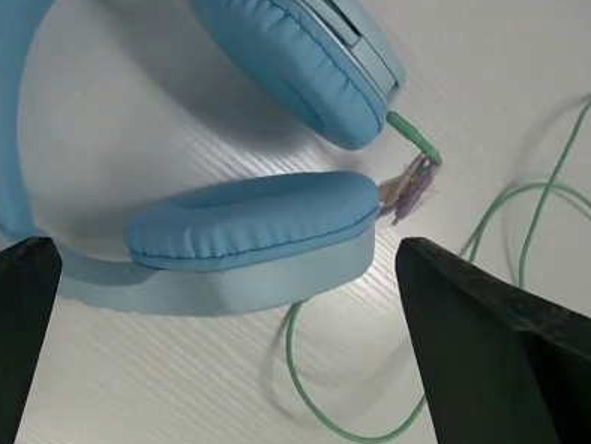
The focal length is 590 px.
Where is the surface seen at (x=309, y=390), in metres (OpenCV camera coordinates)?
(0.008, 0.099, 0.353)

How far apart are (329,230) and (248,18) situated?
0.306 ft

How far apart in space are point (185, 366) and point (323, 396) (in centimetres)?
8.8

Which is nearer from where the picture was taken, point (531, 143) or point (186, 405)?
point (186, 405)

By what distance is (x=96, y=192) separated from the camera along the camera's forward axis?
29.5 centimetres

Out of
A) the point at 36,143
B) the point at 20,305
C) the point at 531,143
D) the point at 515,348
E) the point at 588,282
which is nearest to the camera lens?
the point at 515,348

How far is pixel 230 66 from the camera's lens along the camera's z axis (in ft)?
1.060

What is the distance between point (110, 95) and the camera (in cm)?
29.6

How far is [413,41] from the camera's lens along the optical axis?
37.3 centimetres

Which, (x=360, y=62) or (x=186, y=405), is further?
(x=186, y=405)

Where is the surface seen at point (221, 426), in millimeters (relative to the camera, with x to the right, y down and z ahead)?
(-42, 113, 331)

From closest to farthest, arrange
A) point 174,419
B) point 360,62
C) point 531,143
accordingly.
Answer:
point 360,62 → point 174,419 → point 531,143

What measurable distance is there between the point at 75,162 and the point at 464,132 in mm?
247

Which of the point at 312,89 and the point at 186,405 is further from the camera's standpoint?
the point at 186,405

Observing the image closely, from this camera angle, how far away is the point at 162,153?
0.309 meters

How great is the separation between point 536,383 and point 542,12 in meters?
0.399

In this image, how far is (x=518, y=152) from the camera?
0.413 metres

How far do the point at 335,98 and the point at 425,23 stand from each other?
0.159 meters

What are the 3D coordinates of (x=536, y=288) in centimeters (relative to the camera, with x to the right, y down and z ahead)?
(16.6, 4.5, 42.3)

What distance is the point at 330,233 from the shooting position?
0.795 feet

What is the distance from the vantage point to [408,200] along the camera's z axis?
1.076 ft

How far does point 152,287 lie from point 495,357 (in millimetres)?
171

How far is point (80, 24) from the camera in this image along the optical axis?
287 mm
